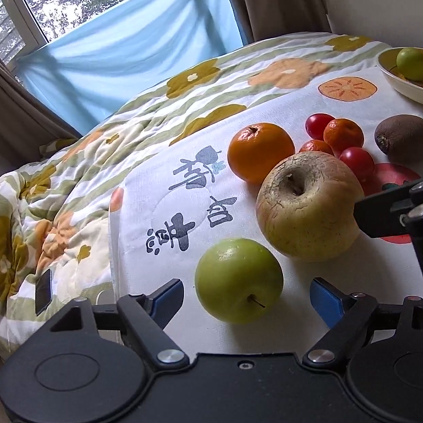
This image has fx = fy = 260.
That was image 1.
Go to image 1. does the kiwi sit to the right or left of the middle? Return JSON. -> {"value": "right"}
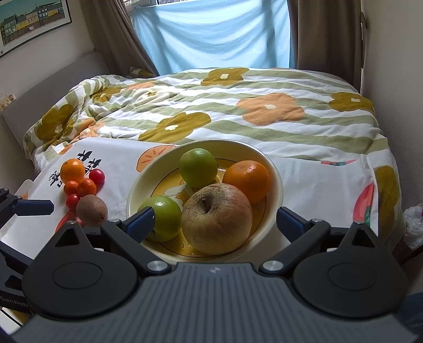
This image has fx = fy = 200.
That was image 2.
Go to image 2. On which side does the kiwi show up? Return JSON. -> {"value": "left"}
